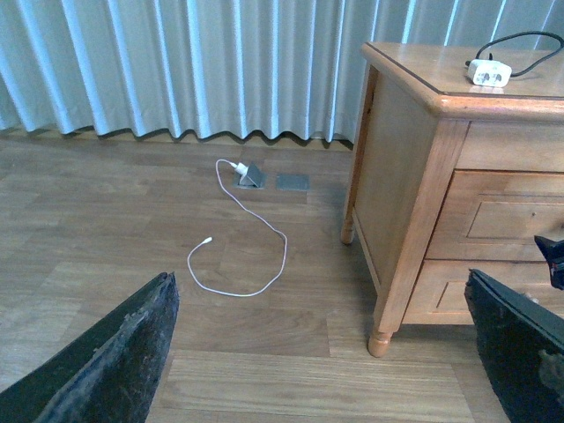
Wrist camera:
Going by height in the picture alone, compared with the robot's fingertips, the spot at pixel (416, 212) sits higher.
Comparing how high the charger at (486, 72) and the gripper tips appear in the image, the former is higher.
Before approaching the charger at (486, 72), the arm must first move 234 mm to the right and 11 mm up.
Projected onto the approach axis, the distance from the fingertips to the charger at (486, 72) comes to 364 mm.
